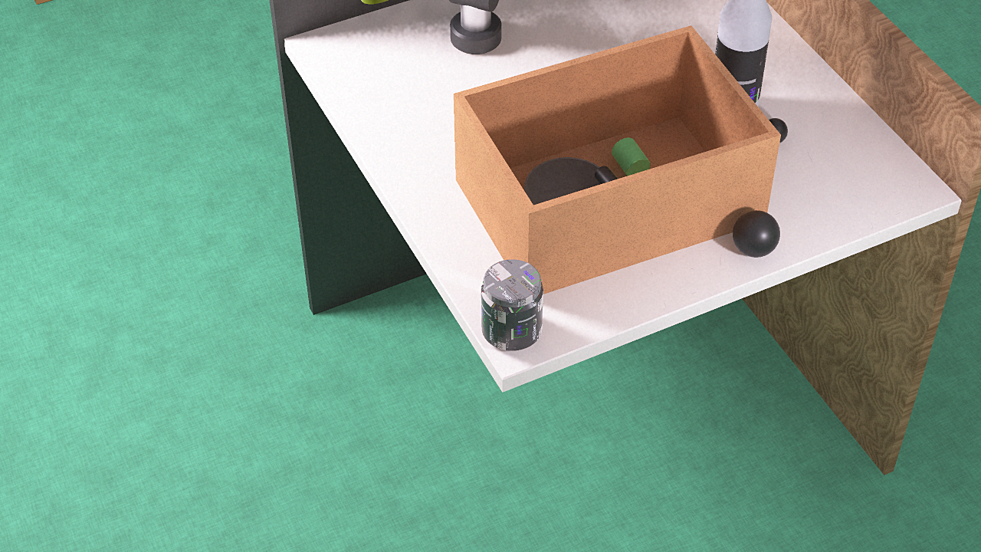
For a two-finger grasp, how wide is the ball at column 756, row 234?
Measured across, the ball at column 756, row 234 comes to 6 cm.
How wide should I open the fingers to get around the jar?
The real width of the jar is roughly 8 cm.
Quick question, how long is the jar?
Taking its longest dimension, the jar measures about 12 cm.
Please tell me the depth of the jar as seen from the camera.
The scene depth at the jar is 210 cm.
